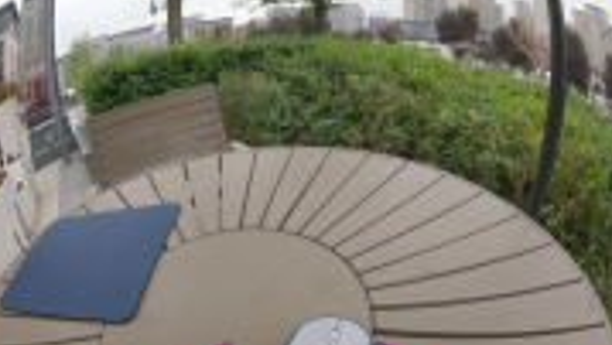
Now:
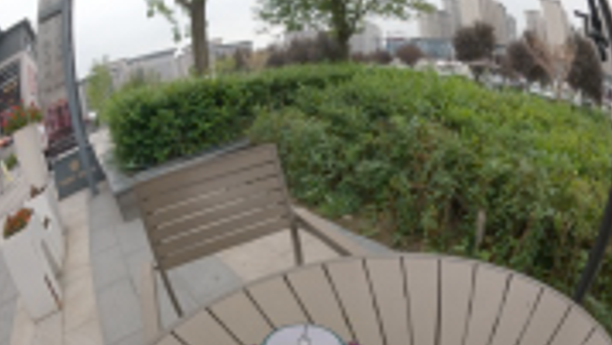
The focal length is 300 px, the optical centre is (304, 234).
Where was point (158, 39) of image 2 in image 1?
[139, 15]
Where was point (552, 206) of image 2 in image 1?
[503, 155]
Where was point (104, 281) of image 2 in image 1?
hidden
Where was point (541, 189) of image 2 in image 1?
[493, 139]
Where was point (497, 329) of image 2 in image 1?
[372, 195]
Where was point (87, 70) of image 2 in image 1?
[67, 47]
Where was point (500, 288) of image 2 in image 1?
[390, 170]
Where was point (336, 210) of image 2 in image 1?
hidden
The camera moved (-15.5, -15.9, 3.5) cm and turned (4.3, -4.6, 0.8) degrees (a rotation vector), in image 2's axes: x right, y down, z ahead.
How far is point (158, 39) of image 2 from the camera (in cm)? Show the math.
In image 1: (139, 15)
Lens distortion: too large to triangulate
Depth by eye ≈ 379.9 cm
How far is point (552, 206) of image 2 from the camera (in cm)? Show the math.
In image 1: (503, 155)
Lens distortion: too large to triangulate
Depth by eye ≈ 102.1 cm
